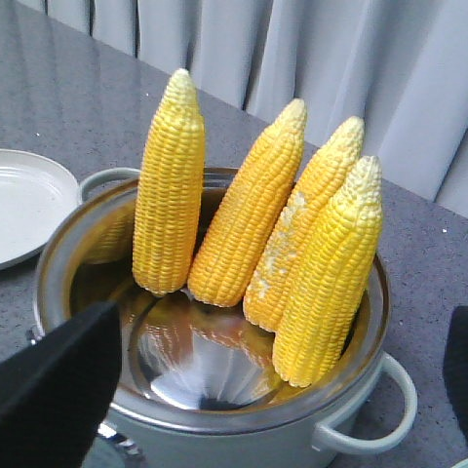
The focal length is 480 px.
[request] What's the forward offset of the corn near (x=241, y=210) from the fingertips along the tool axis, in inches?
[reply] 10 in.
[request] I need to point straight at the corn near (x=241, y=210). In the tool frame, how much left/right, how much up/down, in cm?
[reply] Left 3 cm and down 6 cm.
